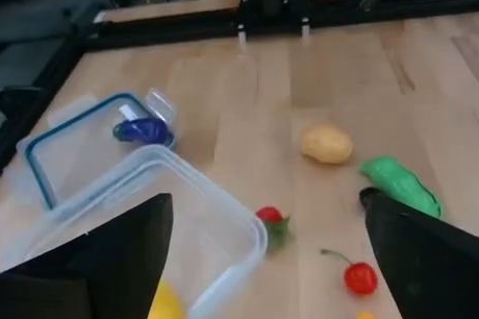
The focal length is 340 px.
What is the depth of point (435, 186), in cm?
33.0
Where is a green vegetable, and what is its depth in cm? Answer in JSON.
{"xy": [394, 179], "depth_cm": 31.4}
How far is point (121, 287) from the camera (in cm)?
7.5
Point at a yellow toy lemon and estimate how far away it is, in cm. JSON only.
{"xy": [167, 311], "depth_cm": 24.4}
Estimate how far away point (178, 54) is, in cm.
57.4
